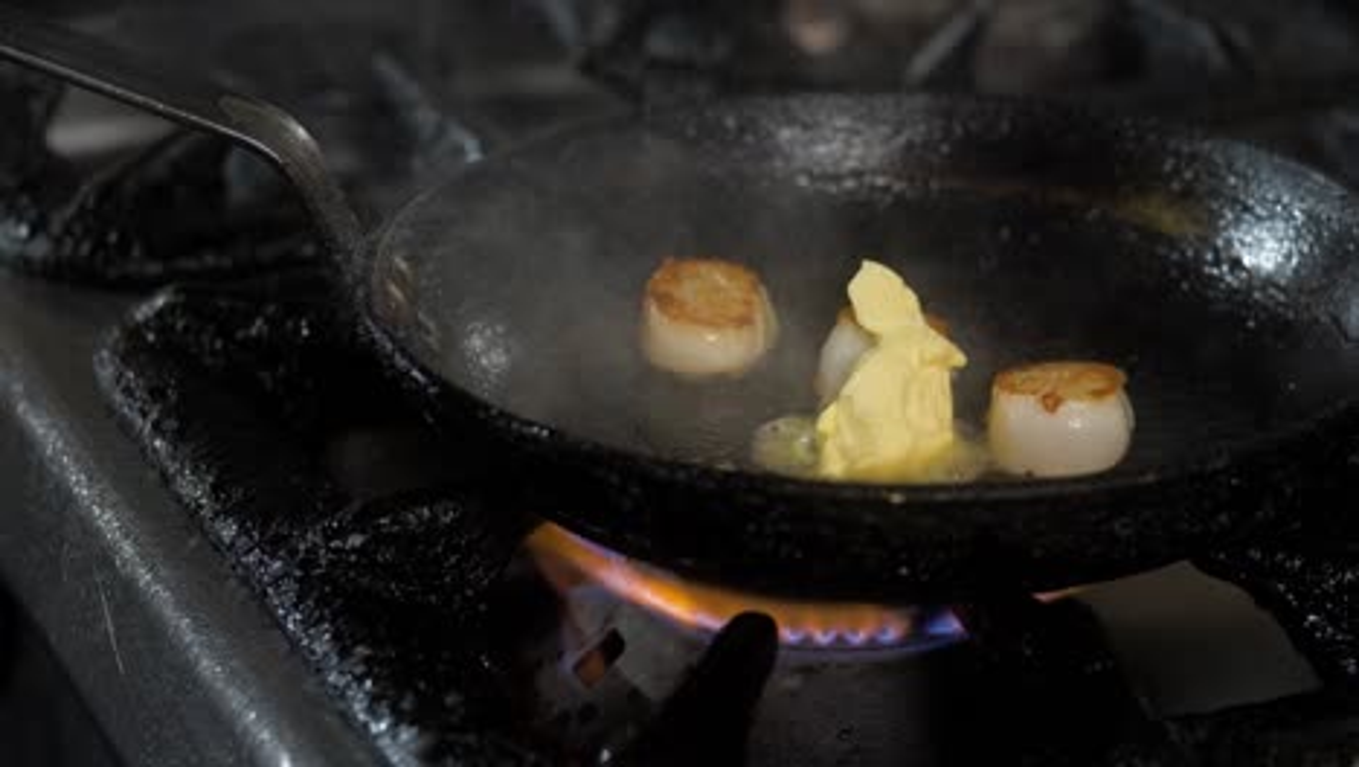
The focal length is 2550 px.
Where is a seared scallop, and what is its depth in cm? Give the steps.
Pixel: (1058, 419)
Opposite edges: (988, 425), (1131, 414)
Apparent span = √((1131 - 988)² + (425 - 414)²) = 143 px
Real span ≈ 3.8 cm
Distance from the camera = focal length · real span / apparent span = 2550 · 3.8 / 143 = 67.8 cm
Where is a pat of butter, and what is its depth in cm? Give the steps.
Pixel: (890, 390)
Opposite edges: (881, 480), (901, 280)
Apparent span = √((901 - 881)² + (480 - 280)²) = 201 px
Real span ≈ 5.2 cm
Distance from the camera = focal length · real span / apparent span = 2550 · 5.2 / 201 = 66.0 cm
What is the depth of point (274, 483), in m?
0.683
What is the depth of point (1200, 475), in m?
0.581
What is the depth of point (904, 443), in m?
0.656
